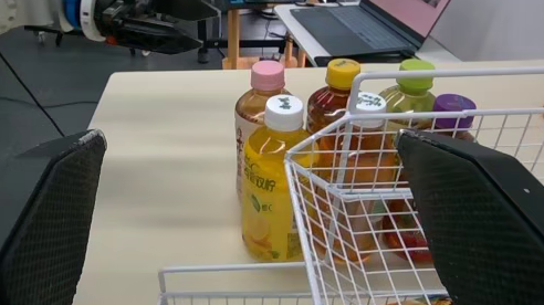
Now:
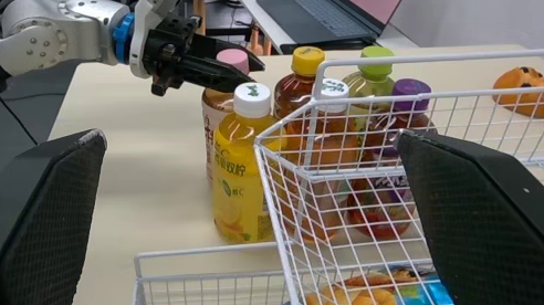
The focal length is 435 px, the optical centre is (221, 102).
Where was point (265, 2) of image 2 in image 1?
[300, 14]
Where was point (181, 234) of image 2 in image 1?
[208, 249]
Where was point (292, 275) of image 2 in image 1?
[321, 299]
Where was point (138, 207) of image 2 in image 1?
[166, 218]
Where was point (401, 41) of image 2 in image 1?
[443, 55]
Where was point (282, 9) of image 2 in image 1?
[317, 21]
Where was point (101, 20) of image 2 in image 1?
moved
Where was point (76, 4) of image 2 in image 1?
moved
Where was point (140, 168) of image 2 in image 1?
[169, 179]
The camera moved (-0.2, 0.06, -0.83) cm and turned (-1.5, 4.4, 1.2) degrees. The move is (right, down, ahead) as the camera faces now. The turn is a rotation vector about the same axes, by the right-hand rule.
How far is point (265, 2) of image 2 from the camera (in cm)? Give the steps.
Match in image 1: (300, 14)
Lens distortion: small
Corrected for the turn = (300, 14) rotated by (1.5, -4.4, -1.2) degrees = (264, 2)
Shift in x = 264 - 265 = -1 px, too small to triangulate
Estimated depth ≈ 124.2 cm
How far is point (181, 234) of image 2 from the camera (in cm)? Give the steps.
Match in image 1: (208, 249)
Lens distortion: small
Corrected for the turn = (208, 249) rotated by (1.5, -4.4, -1.2) degrees = (178, 238)
Shift in y = 238 - 234 = 4 px, too small to triangulate
Estimated depth ≈ 41.7 cm
